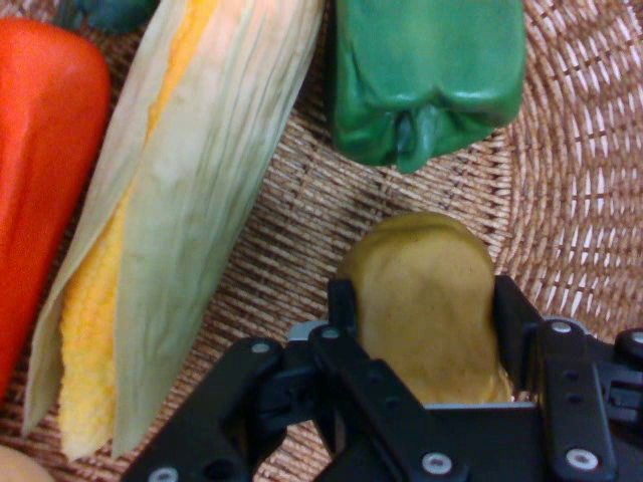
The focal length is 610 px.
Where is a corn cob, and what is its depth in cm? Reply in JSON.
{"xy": [171, 201], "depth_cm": 18.8}
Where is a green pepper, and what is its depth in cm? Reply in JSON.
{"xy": [427, 71], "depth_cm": 18.8}
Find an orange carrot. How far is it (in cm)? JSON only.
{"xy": [40, 152], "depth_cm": 19.0}
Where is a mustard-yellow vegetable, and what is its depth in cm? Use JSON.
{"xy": [427, 300], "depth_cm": 18.9}
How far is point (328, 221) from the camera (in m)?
0.244
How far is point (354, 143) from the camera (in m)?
0.221
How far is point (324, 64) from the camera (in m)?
0.229
